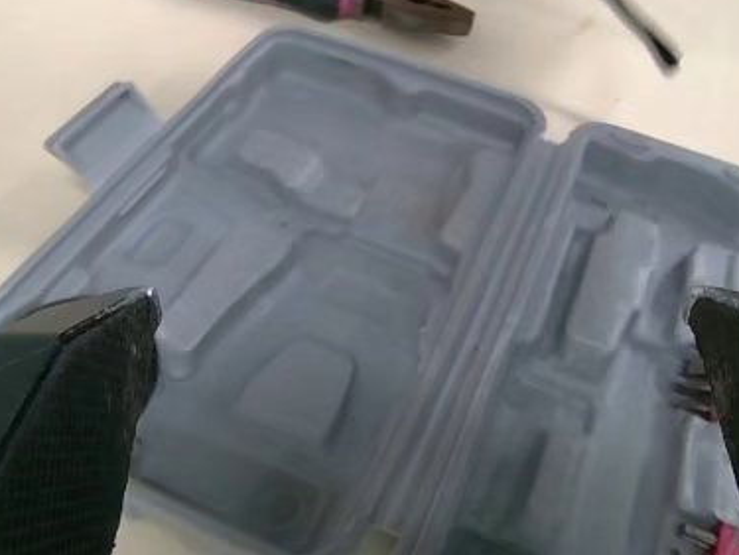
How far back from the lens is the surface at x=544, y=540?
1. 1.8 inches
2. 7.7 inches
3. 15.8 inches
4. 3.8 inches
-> 2
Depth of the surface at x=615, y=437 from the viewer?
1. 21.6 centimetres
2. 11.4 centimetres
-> 1
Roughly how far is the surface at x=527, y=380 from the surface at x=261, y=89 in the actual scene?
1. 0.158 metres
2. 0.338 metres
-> 1
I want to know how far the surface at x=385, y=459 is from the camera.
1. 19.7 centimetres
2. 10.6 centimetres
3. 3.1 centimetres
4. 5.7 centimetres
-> 1
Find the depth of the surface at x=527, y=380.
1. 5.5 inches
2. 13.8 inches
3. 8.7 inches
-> 3
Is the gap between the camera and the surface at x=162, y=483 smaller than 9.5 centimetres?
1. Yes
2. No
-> 2
